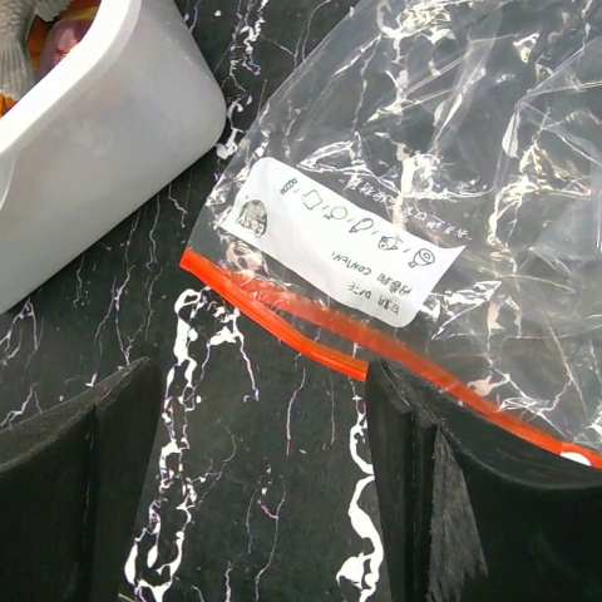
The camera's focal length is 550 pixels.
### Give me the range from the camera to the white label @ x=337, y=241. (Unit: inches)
11.2 inches

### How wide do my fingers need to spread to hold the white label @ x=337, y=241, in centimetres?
4.9 centimetres

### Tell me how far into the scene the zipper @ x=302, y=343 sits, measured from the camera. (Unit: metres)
0.301 metres

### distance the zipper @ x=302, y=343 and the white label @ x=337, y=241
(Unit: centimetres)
5.9 centimetres

